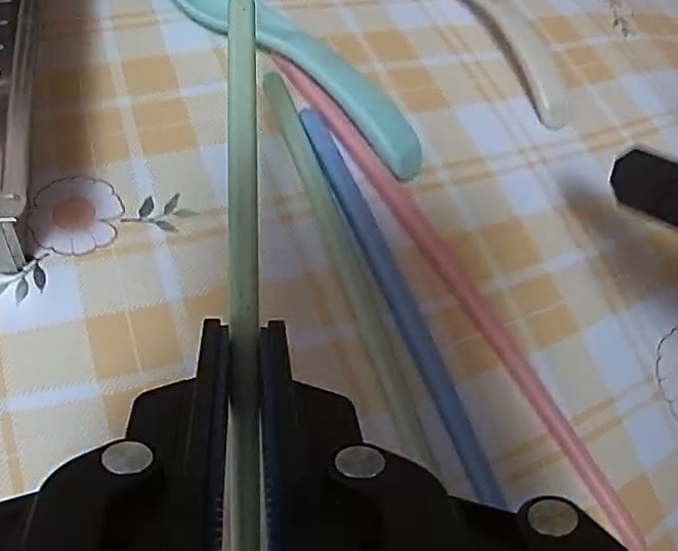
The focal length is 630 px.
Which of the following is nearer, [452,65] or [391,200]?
[391,200]

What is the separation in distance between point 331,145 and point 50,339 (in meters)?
0.116

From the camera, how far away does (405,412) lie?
18.1 cm

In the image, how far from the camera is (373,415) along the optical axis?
17.9cm

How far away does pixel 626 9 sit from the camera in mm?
330

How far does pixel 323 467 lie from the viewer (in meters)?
0.082

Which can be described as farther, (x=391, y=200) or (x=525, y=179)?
(x=525, y=179)

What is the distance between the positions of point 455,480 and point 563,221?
4.33 inches

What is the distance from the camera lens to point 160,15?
237 mm

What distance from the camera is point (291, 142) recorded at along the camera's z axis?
0.219 meters

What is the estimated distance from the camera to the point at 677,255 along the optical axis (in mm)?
239

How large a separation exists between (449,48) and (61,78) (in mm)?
167

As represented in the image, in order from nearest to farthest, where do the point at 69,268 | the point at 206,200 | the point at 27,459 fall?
the point at 27,459 → the point at 69,268 → the point at 206,200

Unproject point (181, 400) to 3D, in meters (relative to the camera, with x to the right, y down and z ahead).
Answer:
(-0.023, 0.019, 0.092)

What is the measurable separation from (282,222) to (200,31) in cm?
9.6

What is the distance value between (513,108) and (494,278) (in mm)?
87

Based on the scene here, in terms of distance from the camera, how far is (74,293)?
173mm

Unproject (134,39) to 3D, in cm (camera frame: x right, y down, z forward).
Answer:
(-8.0, -9.3, 22.7)

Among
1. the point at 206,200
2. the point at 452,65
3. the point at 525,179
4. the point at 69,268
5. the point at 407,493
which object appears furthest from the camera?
the point at 452,65

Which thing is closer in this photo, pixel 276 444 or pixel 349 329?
pixel 276 444

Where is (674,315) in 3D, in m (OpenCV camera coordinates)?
(0.132, 0.020, 0.224)

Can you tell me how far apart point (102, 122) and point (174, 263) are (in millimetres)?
62

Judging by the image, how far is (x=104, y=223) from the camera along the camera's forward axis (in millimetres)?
186
